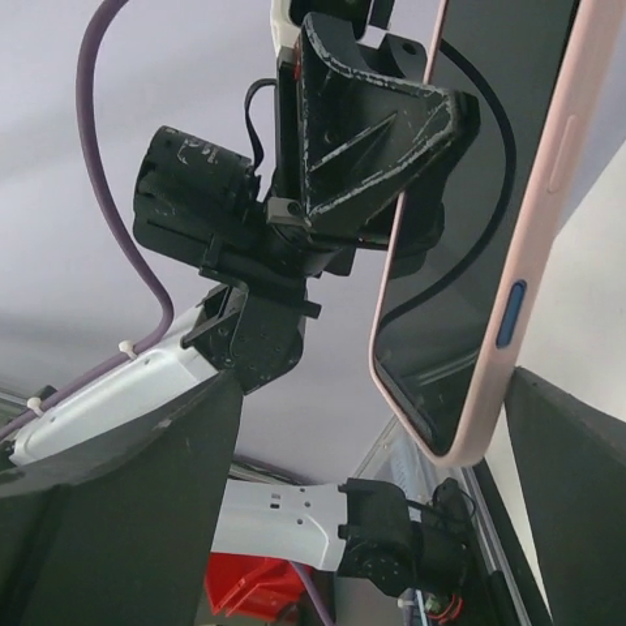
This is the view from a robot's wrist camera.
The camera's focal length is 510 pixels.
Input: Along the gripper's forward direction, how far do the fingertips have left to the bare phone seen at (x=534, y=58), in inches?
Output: Around 1.7 in forward.
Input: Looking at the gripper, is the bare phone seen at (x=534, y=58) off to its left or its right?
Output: Right.
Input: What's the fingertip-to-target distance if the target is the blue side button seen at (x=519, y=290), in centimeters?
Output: 5.1 cm in a straight line.
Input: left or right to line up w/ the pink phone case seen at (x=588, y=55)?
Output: right
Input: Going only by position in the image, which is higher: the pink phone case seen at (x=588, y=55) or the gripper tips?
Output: In the image, the pink phone case seen at (x=588, y=55) appears higher than the gripper tips.
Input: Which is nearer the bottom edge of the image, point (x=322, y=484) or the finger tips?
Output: Point (x=322, y=484) is nearer the bottom of the image than the finger tips.
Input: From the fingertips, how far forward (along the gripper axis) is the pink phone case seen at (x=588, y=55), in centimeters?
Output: Roughly 3.1 cm ahead of the tips.
